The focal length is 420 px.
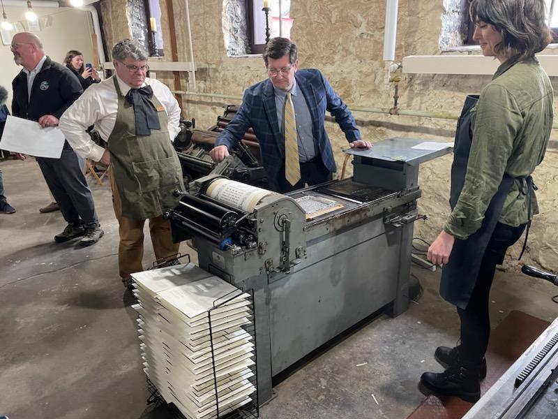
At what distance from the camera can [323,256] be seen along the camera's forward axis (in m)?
1.73

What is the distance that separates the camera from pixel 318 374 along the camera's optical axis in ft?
6.09

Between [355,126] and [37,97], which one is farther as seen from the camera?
[37,97]

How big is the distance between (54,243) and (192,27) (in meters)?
2.63

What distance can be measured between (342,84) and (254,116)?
1148 millimetres

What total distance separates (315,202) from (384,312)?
2.68 feet

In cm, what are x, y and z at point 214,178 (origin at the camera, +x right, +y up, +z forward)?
(-25, 12, 166)

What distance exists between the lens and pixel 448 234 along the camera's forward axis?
137cm

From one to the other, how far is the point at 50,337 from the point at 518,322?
244 centimetres

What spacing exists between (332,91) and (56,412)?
78.8 inches

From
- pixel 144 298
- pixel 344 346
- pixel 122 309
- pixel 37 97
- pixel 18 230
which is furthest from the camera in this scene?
pixel 18 230

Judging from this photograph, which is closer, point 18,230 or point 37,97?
point 37,97

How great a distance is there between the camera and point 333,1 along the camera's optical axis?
301 cm

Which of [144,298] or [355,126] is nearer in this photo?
[144,298]

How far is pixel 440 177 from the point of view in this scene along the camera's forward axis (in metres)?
2.80

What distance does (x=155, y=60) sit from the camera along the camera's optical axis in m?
5.17

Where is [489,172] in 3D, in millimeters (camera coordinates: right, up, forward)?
(622, 110, 1238)

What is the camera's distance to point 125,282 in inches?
101

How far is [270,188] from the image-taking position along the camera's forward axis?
2430mm

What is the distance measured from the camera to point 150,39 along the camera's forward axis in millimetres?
5566

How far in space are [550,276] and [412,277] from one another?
1519 millimetres

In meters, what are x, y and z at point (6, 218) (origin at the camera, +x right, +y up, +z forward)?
(-2.51, -0.08, 3.87)

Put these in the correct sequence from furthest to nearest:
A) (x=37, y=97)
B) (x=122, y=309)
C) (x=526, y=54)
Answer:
(x=37, y=97), (x=122, y=309), (x=526, y=54)
